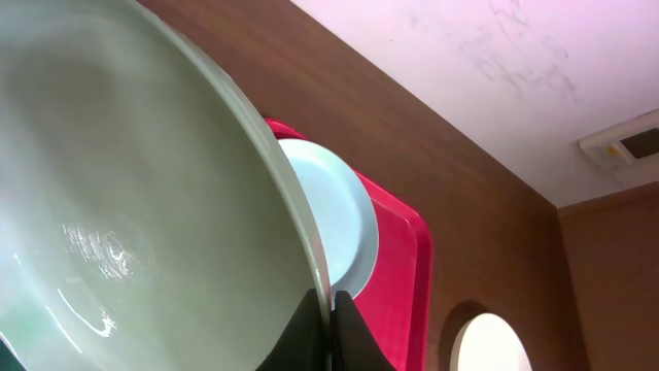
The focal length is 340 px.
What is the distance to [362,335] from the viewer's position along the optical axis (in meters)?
0.067

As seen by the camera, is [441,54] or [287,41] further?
[441,54]

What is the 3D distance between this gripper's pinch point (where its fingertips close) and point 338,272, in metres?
0.284

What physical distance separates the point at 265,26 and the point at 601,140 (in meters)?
0.635

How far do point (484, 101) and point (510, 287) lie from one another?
0.332 meters

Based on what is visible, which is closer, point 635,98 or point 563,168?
point 635,98

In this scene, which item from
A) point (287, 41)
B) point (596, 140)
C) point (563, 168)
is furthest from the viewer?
point (563, 168)

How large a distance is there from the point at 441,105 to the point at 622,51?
264mm

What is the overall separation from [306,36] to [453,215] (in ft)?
1.212

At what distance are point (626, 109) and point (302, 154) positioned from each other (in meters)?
0.577

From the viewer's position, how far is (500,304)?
1.794ft

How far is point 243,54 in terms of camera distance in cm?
41.3

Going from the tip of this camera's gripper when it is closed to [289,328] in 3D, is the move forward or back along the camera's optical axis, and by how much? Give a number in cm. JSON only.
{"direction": "back", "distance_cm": 2.5}

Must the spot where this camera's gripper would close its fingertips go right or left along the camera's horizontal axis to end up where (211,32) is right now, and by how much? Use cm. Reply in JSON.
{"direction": "left", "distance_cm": 13.7}

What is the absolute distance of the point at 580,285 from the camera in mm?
720

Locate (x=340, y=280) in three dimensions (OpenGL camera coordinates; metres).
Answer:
(0.015, -0.106, -0.368)

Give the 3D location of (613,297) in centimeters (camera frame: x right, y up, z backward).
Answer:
(57.7, -22.7, -66.6)

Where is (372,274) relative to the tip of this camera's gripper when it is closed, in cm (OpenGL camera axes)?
(5.6, -7.4, -31.0)

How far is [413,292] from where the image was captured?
43.3cm

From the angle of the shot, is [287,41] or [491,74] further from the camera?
[491,74]

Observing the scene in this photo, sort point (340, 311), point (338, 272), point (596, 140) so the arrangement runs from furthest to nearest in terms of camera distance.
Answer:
point (596, 140), point (338, 272), point (340, 311)

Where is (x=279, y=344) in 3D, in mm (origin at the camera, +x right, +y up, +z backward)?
(-9, -31, -63)

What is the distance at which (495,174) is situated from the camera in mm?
703

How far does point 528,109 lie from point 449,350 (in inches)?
17.37

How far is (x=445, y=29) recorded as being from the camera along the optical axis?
0.501 meters

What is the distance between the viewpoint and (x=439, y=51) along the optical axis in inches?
20.96

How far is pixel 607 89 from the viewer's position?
1.771 feet
